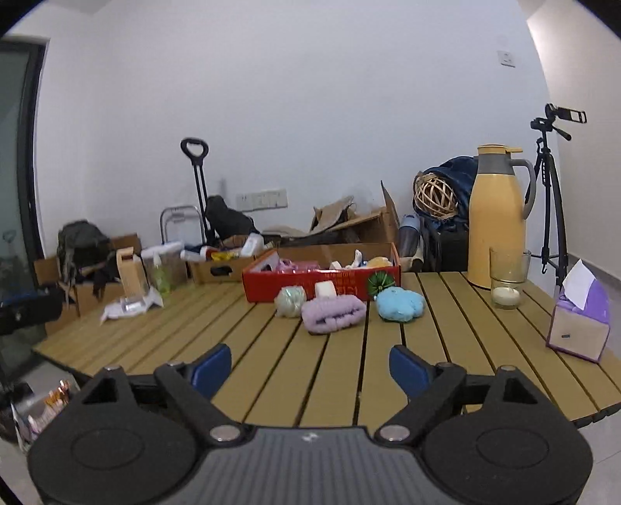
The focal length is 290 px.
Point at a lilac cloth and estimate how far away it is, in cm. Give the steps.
Location: (322, 314)
Endpoints: (302, 317), (365, 310)
Span in pixels = √((365 - 302)² + (317 - 310)²) = 63 px
Real span ≈ 10.5 cm
Distance = focal length · real span / span in pixels = 290 · 10.5 / 63 = 48.3 cm
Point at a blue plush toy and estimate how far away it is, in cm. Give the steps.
Location: (398, 304)
Endpoints: (375, 301), (423, 307)
Span in pixels = √((423 - 375)² + (307 - 301)²) = 48 px
Real span ≈ 8.5 cm
Distance = focal length · real span / span in pixels = 290 · 8.5 / 48 = 51.4 cm
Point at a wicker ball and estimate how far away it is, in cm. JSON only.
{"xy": [434, 197], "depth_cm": 102.2}
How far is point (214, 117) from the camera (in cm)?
124.0
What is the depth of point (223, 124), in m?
1.249
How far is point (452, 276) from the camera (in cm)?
65.2
